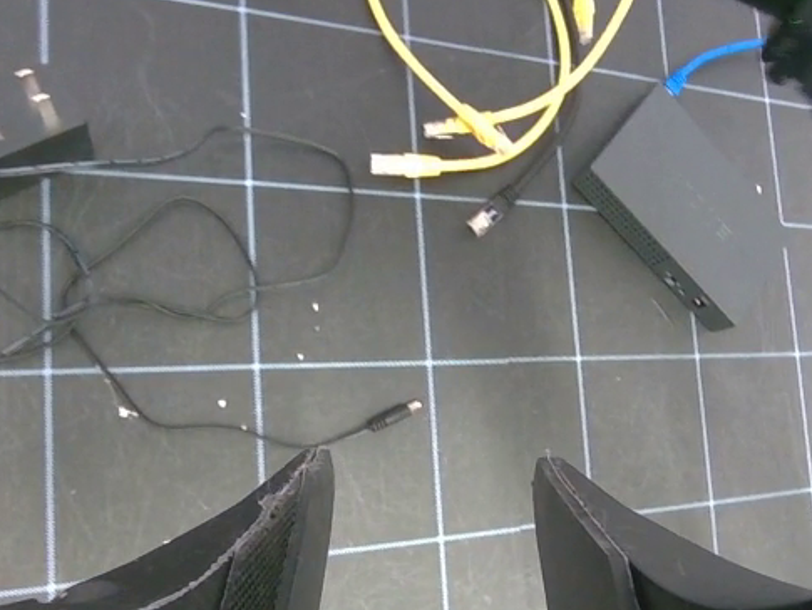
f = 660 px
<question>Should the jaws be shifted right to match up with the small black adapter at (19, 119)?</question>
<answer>no</answer>
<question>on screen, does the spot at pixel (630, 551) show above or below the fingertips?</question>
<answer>below</answer>
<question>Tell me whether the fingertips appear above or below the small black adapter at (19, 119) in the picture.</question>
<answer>below</answer>
